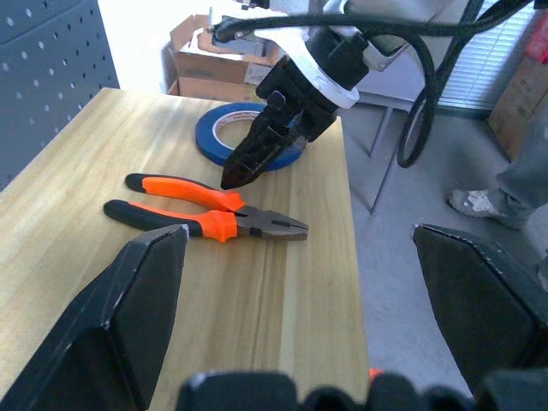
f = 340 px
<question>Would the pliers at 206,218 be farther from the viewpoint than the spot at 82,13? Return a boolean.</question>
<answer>False</answer>
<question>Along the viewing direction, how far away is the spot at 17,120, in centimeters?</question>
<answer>About 28.1 centimeters</answer>
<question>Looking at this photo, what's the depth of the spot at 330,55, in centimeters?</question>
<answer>About 22.2 centimeters</answer>
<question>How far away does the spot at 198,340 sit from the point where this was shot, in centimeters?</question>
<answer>About 20.0 centimeters</answer>
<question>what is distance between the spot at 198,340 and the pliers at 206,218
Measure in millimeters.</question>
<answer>About 85 millimeters</answer>
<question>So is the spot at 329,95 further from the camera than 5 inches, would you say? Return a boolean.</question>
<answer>True</answer>
